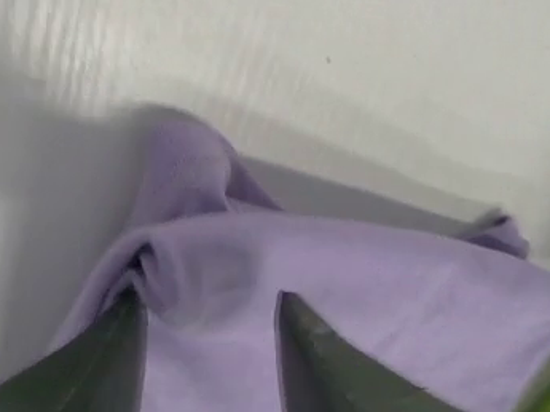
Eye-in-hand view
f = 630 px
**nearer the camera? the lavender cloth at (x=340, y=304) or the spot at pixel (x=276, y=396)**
the lavender cloth at (x=340, y=304)

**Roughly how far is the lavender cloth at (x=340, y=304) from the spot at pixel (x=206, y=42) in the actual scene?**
about 10.1 cm

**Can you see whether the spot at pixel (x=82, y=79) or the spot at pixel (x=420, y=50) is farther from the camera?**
the spot at pixel (x=420, y=50)

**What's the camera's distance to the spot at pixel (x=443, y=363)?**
about 27.3 cm

